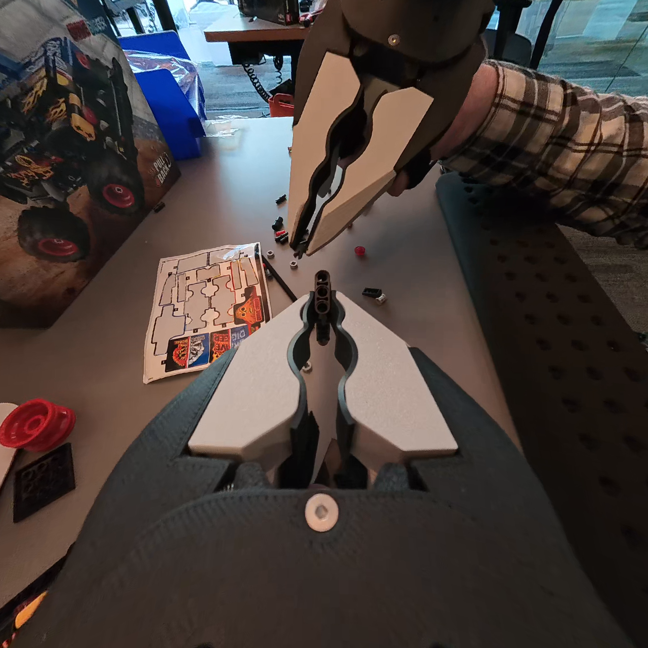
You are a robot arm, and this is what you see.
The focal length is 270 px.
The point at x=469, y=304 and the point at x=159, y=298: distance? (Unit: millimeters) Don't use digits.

Two hundred eighty-four millimetres.

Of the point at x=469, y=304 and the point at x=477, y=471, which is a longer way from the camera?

The point at x=469, y=304.

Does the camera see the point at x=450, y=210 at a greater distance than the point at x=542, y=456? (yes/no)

Yes.

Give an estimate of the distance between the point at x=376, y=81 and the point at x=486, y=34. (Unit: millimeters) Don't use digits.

One thousand eight hundred fifty-two millimetres.

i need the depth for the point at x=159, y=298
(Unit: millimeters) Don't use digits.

Two hundred fifty-eight millimetres.

